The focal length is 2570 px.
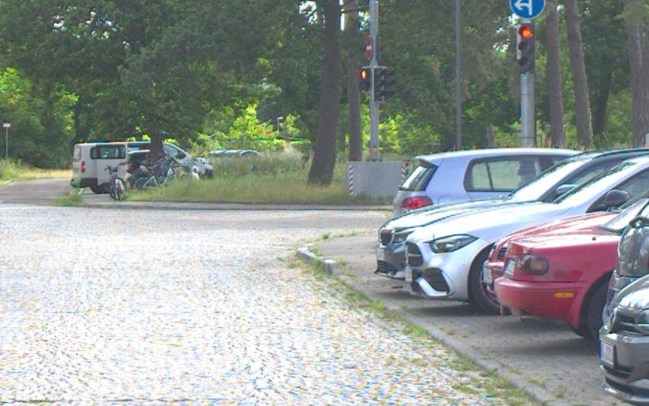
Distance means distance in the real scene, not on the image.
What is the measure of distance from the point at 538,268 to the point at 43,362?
397 cm

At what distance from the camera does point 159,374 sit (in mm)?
16985

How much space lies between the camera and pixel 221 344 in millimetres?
19658

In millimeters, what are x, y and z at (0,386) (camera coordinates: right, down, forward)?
(-2046, 1152, 16177)

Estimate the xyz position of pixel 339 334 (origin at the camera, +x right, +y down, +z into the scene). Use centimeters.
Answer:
(12, 107, 2116)

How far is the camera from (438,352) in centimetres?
1987

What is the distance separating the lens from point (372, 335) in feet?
69.7

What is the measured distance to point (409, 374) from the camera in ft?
57.3

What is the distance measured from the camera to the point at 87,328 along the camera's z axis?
21.1 meters

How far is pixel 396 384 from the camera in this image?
1690 centimetres

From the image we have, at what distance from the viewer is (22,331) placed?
20832 millimetres

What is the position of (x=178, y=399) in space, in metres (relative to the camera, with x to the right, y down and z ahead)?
(-0.88, 1.18, 15.56)

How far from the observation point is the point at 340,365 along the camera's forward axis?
17927 millimetres
